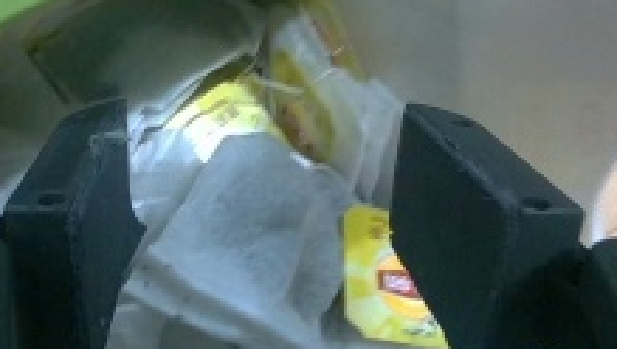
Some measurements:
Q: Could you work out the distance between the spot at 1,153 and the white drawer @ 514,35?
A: 11.1 centimeters
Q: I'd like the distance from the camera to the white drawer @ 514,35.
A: Its depth is about 11.9 centimeters.
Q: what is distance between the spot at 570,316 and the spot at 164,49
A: Close to 10.9 centimeters.
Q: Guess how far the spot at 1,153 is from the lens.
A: Depth: 13.1 centimeters.
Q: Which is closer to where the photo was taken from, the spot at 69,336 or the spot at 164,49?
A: The spot at 69,336, by the look of it.
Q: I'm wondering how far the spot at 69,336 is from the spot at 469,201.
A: It's about 5.4 centimeters.
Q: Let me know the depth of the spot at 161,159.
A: 14.5 centimeters from the camera.
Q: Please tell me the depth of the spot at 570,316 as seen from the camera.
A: It's about 7.7 centimeters away.
